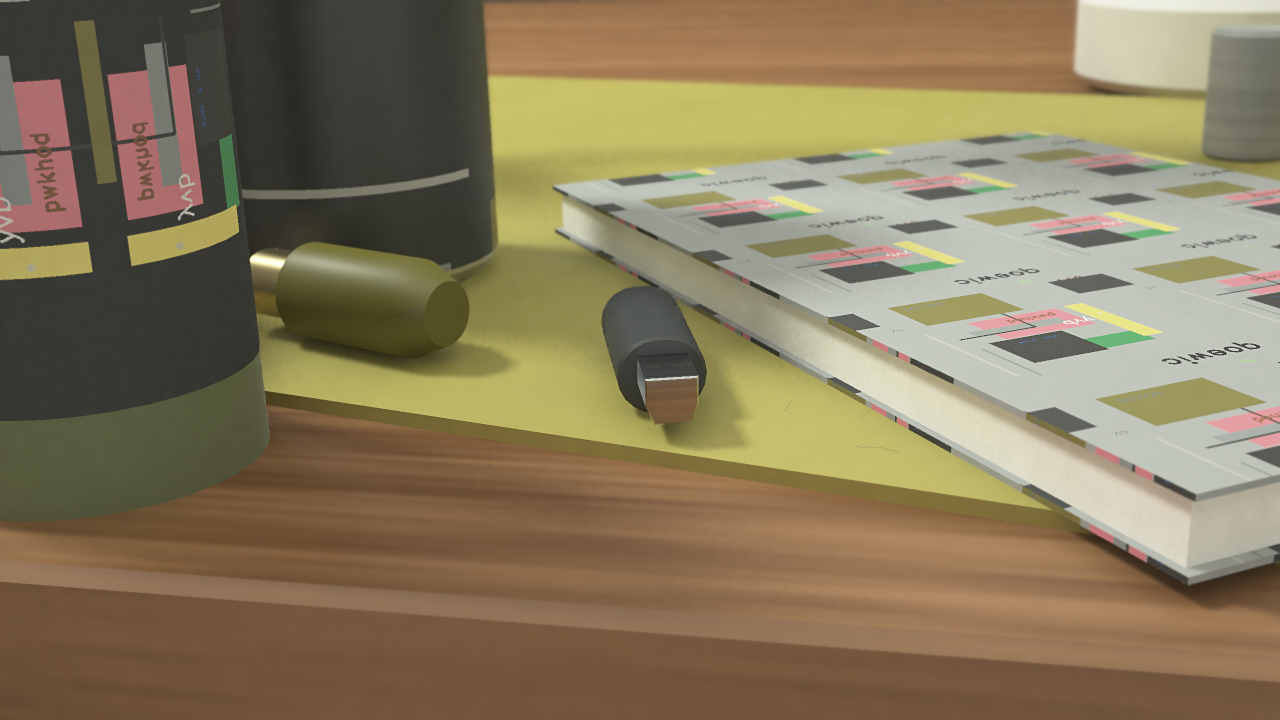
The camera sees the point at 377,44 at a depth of 28.0 centimeters.
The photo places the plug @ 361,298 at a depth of 25.5 centimeters.
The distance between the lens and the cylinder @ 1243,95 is 40.3 centimeters.
